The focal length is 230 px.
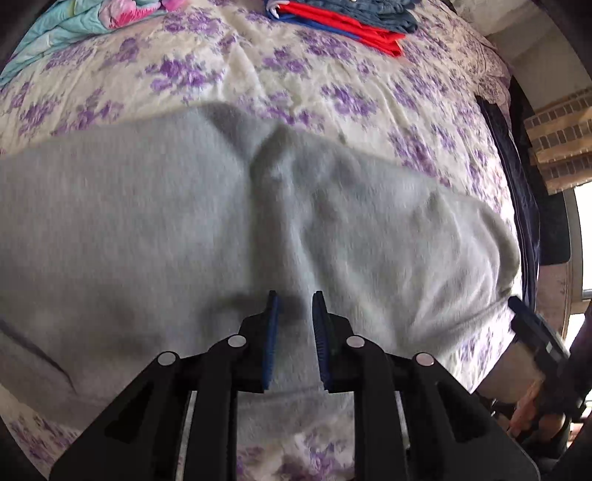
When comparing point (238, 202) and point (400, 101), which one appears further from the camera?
point (400, 101)

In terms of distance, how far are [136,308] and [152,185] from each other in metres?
0.07

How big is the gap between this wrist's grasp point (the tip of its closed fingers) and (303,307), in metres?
0.01

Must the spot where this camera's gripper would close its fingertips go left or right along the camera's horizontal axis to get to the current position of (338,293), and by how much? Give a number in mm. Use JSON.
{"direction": "right", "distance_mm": 30}

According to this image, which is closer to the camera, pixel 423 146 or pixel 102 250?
pixel 102 250

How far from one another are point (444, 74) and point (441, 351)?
0.52m

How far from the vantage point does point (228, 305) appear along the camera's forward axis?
0.419 feet

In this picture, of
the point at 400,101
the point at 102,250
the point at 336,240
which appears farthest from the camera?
the point at 400,101

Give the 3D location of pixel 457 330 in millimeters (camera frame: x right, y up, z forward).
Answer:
(176, -93, 187)

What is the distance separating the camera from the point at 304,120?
0.17 m

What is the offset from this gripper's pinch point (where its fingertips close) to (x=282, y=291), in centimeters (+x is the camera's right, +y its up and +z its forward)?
(-0.7, 0.6, 0.5)

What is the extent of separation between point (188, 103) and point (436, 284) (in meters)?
0.26

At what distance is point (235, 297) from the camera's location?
0.13m

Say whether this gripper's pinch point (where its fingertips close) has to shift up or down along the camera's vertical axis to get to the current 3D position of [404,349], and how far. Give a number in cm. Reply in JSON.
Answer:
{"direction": "down", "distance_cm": 5.6}

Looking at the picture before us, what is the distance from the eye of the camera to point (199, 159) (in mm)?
127

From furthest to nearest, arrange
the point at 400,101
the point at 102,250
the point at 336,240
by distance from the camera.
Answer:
the point at 400,101
the point at 336,240
the point at 102,250

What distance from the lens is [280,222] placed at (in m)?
0.14

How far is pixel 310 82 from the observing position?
0.596 ft

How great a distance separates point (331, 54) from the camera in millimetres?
199

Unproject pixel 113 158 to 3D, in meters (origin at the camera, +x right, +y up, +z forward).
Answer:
(-0.119, 0.056, 0.107)

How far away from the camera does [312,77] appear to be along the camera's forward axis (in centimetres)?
18.3

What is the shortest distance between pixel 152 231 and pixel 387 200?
17.0cm

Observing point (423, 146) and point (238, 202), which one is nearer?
point (238, 202)

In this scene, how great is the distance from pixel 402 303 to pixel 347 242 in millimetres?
72

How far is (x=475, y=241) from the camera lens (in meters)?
0.22

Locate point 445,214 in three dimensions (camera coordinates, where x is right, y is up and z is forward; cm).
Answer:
(15.5, 3.0, 19.6)

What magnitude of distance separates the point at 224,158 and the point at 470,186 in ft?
1.14
